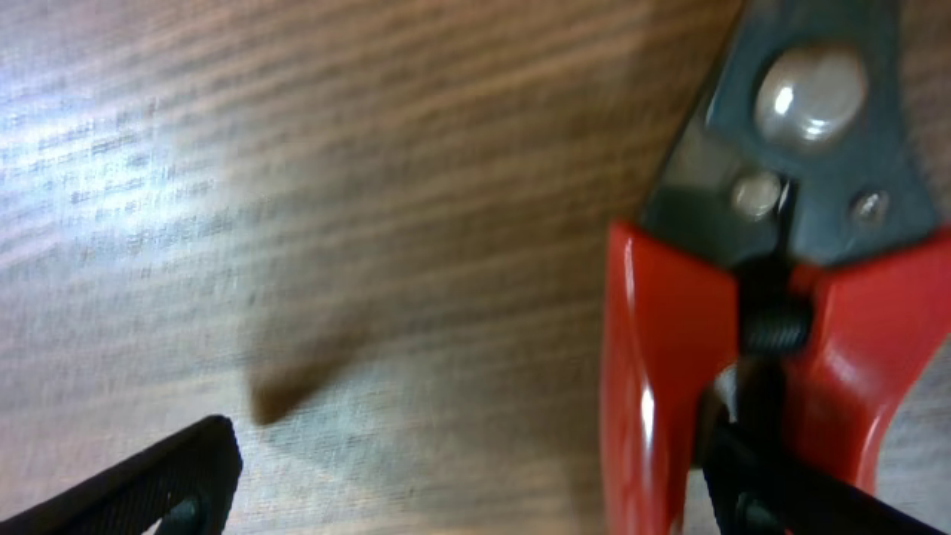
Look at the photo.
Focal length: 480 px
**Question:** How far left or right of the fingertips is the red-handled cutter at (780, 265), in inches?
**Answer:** right 1.9

